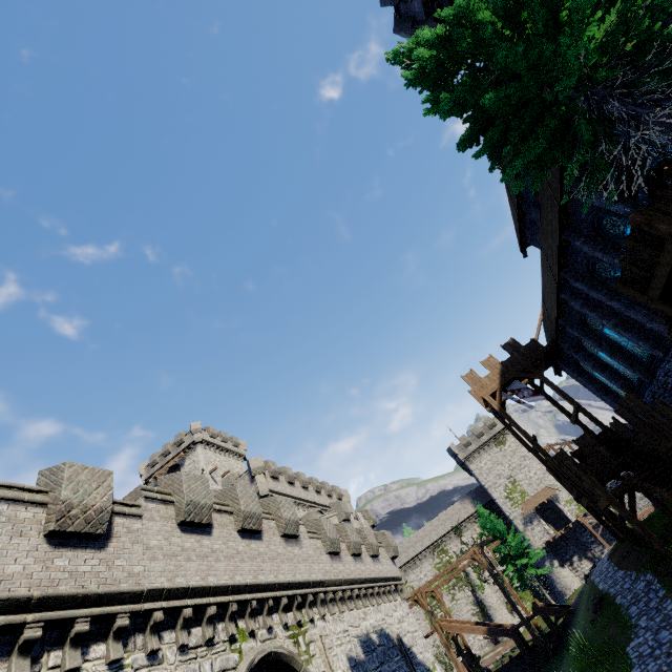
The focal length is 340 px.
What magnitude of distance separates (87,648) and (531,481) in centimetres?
5607

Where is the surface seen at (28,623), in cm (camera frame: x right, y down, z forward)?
(-634, 593, 694)

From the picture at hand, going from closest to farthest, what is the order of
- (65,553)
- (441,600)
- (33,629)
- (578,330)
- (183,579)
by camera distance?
(33,629), (65,553), (183,579), (578,330), (441,600)

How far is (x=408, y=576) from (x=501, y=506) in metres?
18.5

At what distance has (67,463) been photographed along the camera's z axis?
9.18m

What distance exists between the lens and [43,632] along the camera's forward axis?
24.1 feet

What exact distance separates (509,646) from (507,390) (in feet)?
119

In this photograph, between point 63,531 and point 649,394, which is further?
point 649,394

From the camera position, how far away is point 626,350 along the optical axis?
19.5 meters

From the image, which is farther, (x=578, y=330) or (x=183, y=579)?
(x=578, y=330)

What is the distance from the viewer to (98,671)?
765 centimetres

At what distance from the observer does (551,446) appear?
174ft

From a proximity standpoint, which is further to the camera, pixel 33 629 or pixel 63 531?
pixel 63 531

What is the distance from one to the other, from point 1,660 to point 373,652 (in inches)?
639

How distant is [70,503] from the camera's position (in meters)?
8.57

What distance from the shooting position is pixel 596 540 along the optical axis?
4312 cm

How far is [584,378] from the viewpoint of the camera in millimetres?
25578

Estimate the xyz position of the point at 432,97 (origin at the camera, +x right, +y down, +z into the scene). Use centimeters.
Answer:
(315, -782, 1100)

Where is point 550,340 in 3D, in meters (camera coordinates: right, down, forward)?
(17.36, 0.38, 27.17)

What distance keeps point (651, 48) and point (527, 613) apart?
126 ft

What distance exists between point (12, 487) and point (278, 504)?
10.9 m

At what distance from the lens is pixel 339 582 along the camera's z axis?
17562mm

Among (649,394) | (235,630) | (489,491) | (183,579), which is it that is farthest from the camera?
(489,491)
